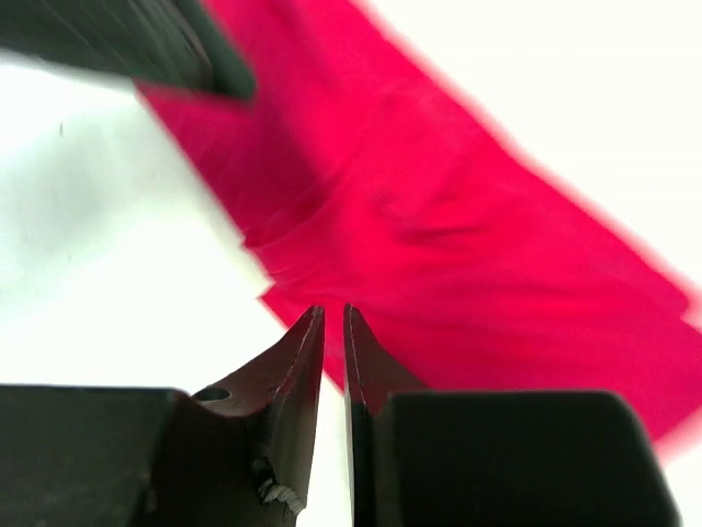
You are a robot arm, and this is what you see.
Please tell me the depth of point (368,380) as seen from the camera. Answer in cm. 8.4 centimetres
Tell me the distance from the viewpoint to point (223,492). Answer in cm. 5.2 centimetres
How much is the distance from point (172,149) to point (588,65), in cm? 29.3 centimetres
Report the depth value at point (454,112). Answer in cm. 25.4 centimetres
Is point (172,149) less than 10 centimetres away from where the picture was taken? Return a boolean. false
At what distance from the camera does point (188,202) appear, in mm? 324 millimetres
